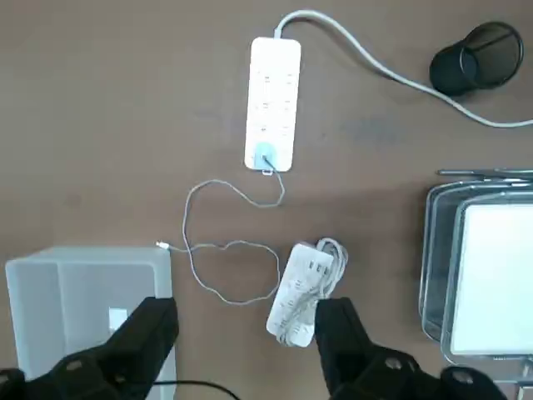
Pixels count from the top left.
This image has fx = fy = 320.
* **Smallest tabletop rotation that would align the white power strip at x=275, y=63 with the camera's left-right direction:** 86 deg
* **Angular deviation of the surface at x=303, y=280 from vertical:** 72 deg
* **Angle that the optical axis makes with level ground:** 80 deg
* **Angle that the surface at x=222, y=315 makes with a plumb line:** 90 deg
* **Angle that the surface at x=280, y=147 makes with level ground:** 1 deg
